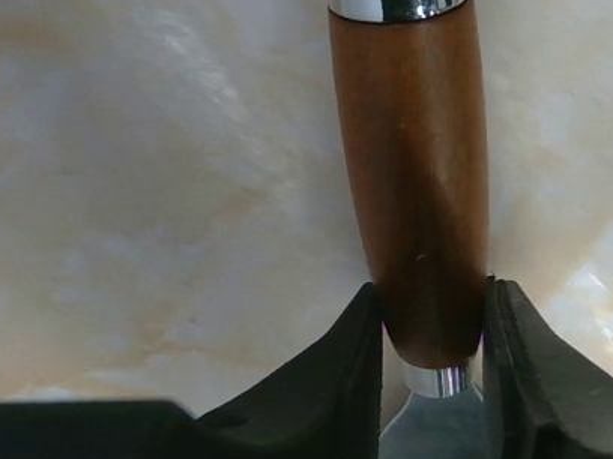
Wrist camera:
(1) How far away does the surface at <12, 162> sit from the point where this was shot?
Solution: About 5.8 in
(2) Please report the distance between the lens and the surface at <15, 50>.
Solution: About 5.2 in
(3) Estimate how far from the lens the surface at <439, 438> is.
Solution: About 5.5 in
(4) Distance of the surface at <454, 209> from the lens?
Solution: About 4.2 in
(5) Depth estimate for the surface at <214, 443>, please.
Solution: About 1.7 in
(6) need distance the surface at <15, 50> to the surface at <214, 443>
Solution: About 4.4 in
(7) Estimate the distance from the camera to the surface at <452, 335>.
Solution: About 5.0 in
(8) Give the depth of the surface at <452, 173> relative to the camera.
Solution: About 4.0 in
